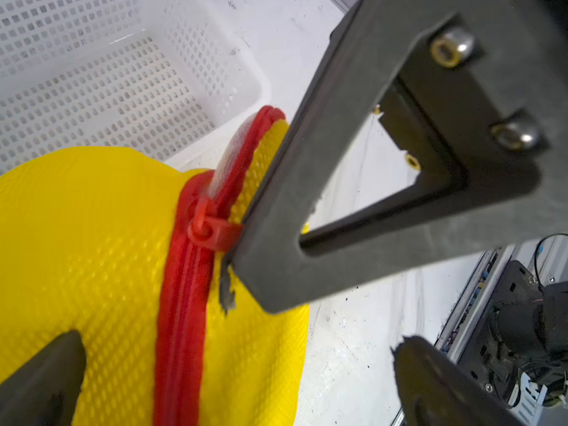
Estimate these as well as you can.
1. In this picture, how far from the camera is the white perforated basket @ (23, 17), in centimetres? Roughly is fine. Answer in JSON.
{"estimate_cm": 38}
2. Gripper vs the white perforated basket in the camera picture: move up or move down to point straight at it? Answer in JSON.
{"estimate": "up"}
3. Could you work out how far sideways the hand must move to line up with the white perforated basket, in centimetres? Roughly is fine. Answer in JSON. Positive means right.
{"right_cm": -26}
